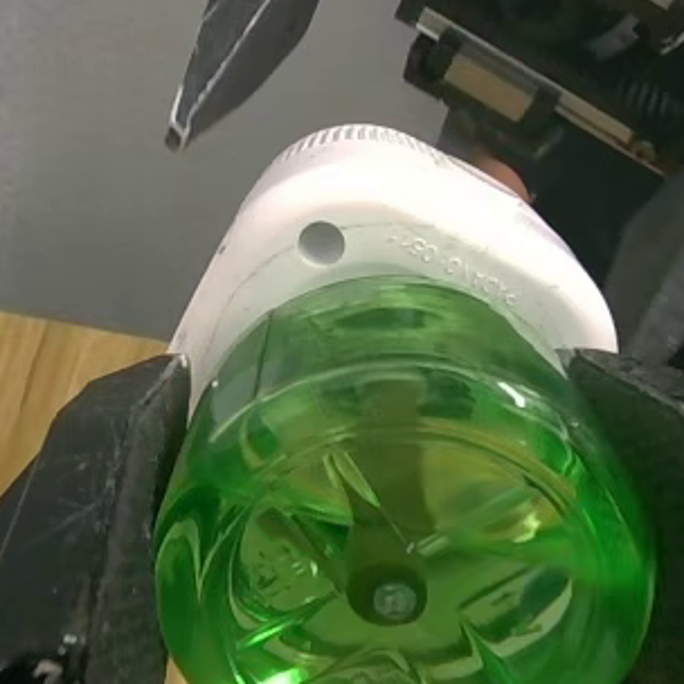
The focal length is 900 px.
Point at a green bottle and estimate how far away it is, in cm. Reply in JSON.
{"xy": [406, 556], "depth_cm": 7.9}
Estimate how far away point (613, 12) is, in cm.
16.6
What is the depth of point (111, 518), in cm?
6.8
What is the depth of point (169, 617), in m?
0.080
